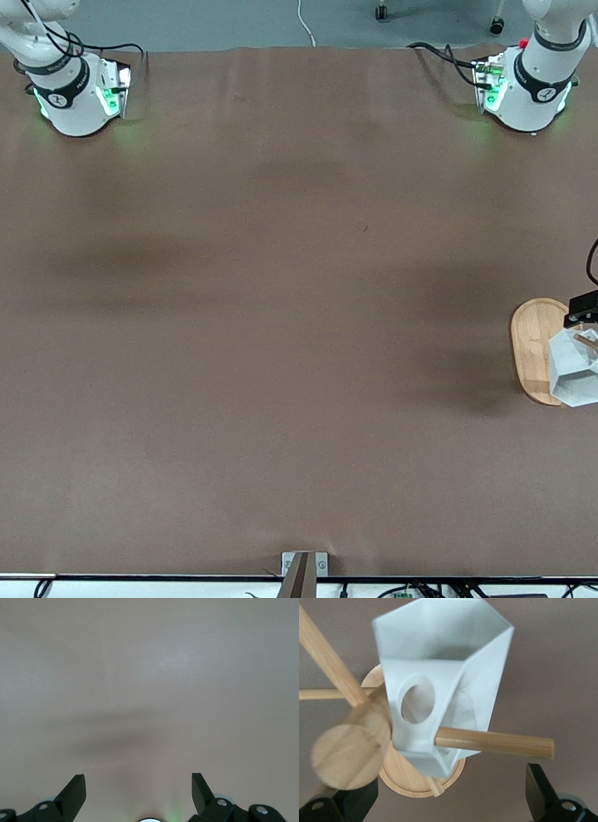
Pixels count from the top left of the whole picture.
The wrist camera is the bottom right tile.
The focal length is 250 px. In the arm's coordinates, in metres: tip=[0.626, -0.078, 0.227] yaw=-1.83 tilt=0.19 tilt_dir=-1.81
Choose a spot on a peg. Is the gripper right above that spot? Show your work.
Peg: at (493, 741)
Spot straight below the gripper: (432, 711)
Gap right in the picture ≈ 0.014 m
Gap up in the picture ≈ 0.039 m (measured parallel to the ground, though from here the point appears below the landing spot)
Picture right, in the arm's axes = (cos(yaw), sin(yaw)) = (cos(-1.83), sin(-1.83)) = (-0.256, -0.967)
Picture up, in the arm's axes = (-sin(yaw), cos(yaw)) = (0.967, -0.256)
Move = gap right * picture right + gap up * picture up = 0.014 * (-0.256, -0.967) + 0.039 * (0.967, -0.256) = (0.034, -0.024) m
Goal = tip + move = (0.626, -0.078) + (0.034, -0.024) = (0.660, -0.102) m
Distance to move = sqrt(0.034^2 + (-0.024)^2) = 0.042 m
Lined up (within 0.02 m)? 0.042 >= 0.02, so no
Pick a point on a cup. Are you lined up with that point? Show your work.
Cup: at (445, 647)
Spot straight below the gripper: (432, 711)
Gap right in the picture ≈ 0.001 m
Gap up in the picture ≈ 0.085 m
Picture right, in the arm's axes = (cos(yaw), sin(yaw)) = (cos(-1.83), sin(-1.83)) = (-0.256, -0.967)
Picture up, in the arm's axes = (-sin(yaw), cos(yaw)) = (0.967, -0.256)
Move = gap right * picture right + gap up * picture up = 0.001 * (-0.256, -0.967) + 0.085 * (0.967, -0.256) = (0.082, -0.023) m
Goal = tip + move = (0.626, -0.078) + (0.082, -0.023) = (0.708, -0.101) m
Distance to move = sqrt(0.082^2 + (-0.023)^2) = 0.085 m
Lined up (within 0.02 m)? 0.085 >= 0.02, so no
